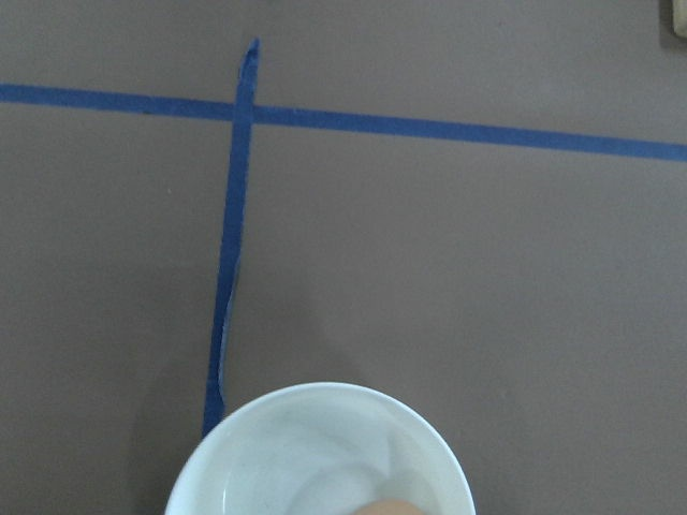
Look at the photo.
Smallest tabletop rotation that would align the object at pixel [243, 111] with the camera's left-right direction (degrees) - 86 deg
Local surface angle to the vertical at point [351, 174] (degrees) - 90 deg
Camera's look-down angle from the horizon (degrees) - 81 deg
